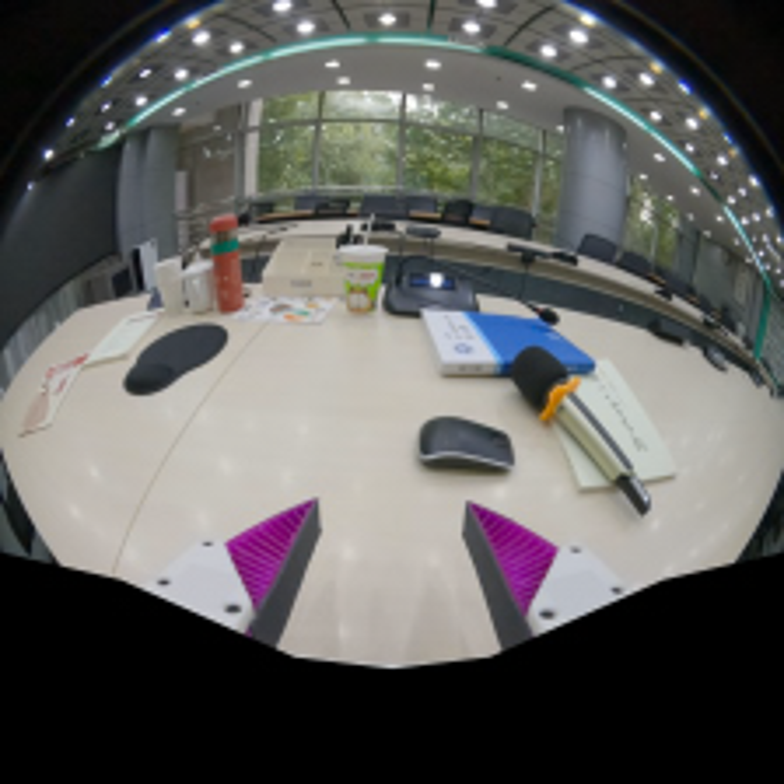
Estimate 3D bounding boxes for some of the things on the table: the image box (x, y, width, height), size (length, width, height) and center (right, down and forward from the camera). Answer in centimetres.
- black computer mouse: [420, 416, 94, 53], [10.1, 5.1, 2.8], [7.9, 6.0, 31.5] cm

